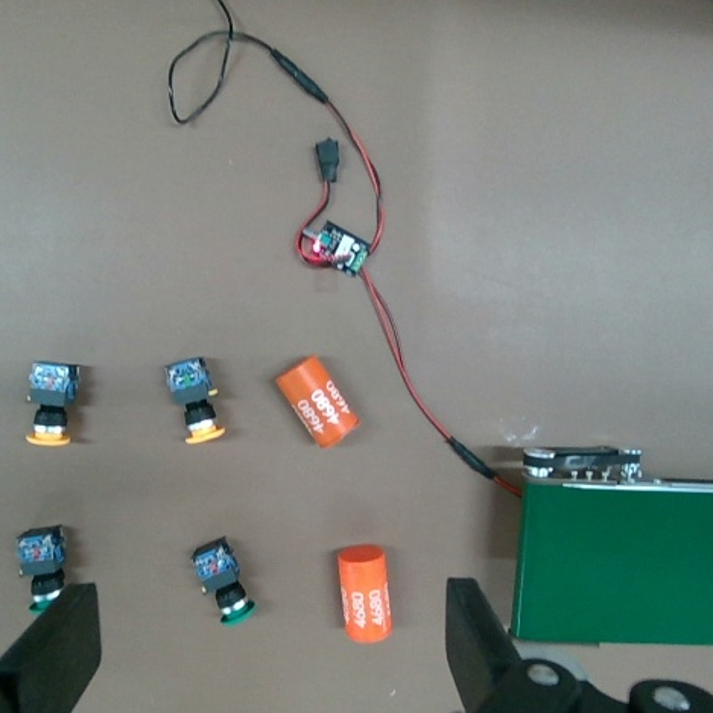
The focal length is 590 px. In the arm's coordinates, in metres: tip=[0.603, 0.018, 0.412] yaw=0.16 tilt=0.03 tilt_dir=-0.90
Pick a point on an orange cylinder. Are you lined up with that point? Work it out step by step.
Orange cylinder: at (310, 388)
Going straight down, the gripper lands at: (296, 391)
Gap right in the image ≈ 0.014 m
Gap up in the image ≈ 0.003 m
Image right, in the arm's axes = (cos(yaw), sin(yaw)) = (cos(0.16), sin(0.16)) = (0.987, 0.159)
Image up, in the arm's axes = (-sin(yaw), cos(yaw)) = (-0.159, 0.987)
Move = gap right × image right + gap up × image up = 0.014 × (0.987, 0.159) + 0.003 × (-0.159, 0.987) = (0.013, 0.005) m
Target = tip + move = (0.603, 0.018) + (0.013, 0.005) = (0.616, 0.023) m
Distance to move = √(0.013² + 0.005²) = 0.014 m
Lined up (within 0.02 m)? 0.014 < 0.02, so yes
